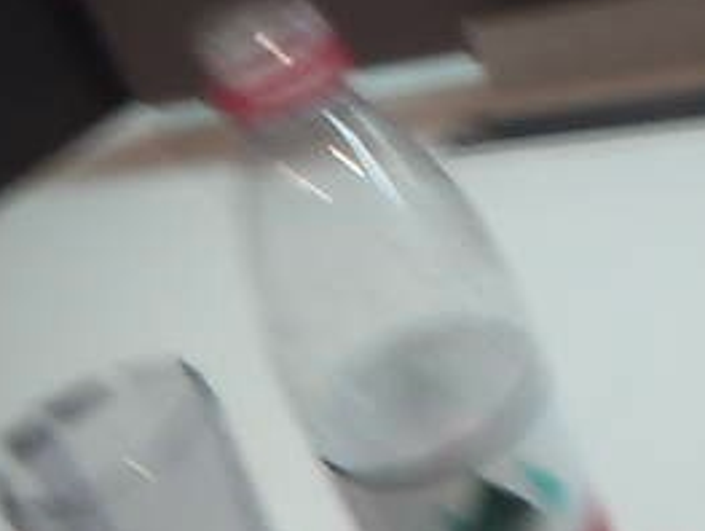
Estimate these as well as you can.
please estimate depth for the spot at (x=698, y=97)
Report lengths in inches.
29.8 in

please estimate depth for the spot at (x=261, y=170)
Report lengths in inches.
11.0 in

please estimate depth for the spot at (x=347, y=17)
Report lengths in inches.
38.2 in

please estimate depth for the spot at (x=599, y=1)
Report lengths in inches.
32.5 in

